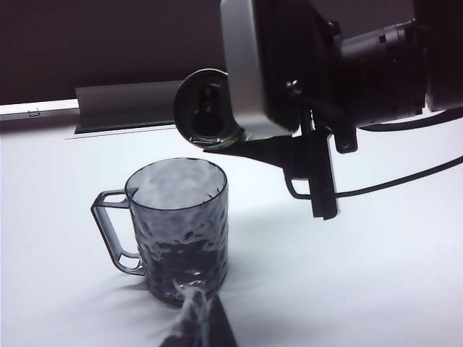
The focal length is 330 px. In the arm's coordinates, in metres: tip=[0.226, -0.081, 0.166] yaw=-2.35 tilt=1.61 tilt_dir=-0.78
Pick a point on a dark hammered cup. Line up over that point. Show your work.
Dark hammered cup: pixel (176, 200)
Going straight down, the gripper lands: below the image
Error right in the image ≈ -0.052 m
Error up in the image ≈ 0.186 m
Image right, in the arm's axes = (cos(yaw), sin(yaw)) = (cos(-2.35), sin(-2.35)) = (-0.703, -0.711)
Image up, in the arm's axes = (-sin(yaw), cos(yaw)) = (0.711, -0.703)
Move = error right · image right + error up · image up = -0.052 · (-0.703, -0.711) + 0.186 · (0.711, -0.703) = (0.169, -0.094) m
New position = tip + move = (0.226, -0.081) + (0.169, -0.094) = (0.395, -0.175) m
Distance to move = √(0.169² + (-0.094)²) = 0.193 m
Lined up before the move (within 0.02 m)? 0.193 ≥ 0.02, so no
